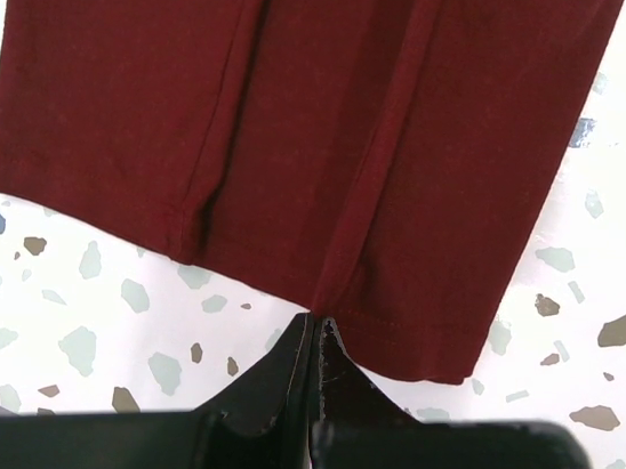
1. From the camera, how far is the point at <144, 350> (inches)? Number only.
9
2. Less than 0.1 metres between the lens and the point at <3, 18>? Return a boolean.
false
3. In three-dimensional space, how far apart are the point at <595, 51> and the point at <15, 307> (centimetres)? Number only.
31
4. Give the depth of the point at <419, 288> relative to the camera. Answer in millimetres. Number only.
196
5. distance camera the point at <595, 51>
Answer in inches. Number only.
7
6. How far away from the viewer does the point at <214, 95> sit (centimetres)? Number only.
21
